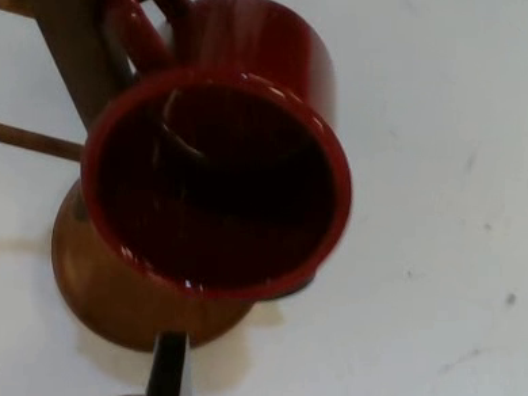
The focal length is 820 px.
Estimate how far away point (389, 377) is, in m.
0.506
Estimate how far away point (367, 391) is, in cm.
50.4
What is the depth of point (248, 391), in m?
0.510
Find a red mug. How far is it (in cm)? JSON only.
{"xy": [215, 171], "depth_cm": 38.1}
